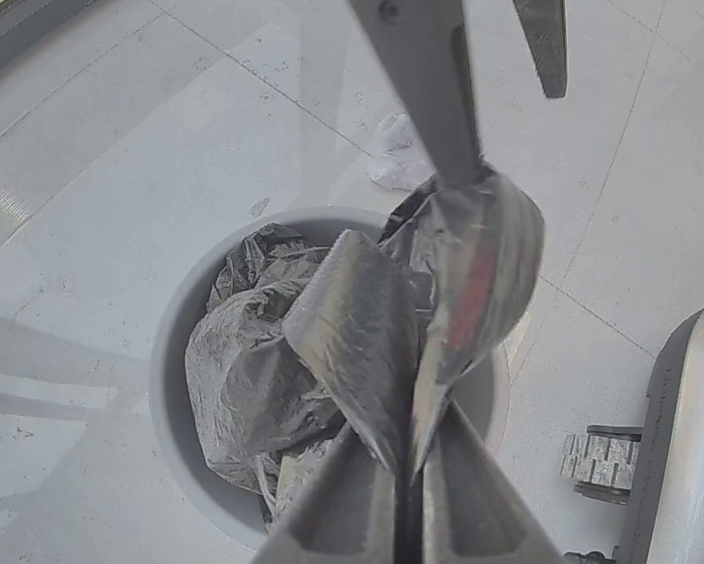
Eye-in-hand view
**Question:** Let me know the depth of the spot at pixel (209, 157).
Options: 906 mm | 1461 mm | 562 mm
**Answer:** 562 mm

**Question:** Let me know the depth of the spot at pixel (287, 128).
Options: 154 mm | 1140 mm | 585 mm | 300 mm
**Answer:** 585 mm

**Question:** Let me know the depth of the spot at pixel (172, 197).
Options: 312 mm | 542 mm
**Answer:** 542 mm

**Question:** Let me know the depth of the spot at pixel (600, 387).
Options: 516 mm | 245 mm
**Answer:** 516 mm

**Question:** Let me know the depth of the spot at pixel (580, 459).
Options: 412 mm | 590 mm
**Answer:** 412 mm

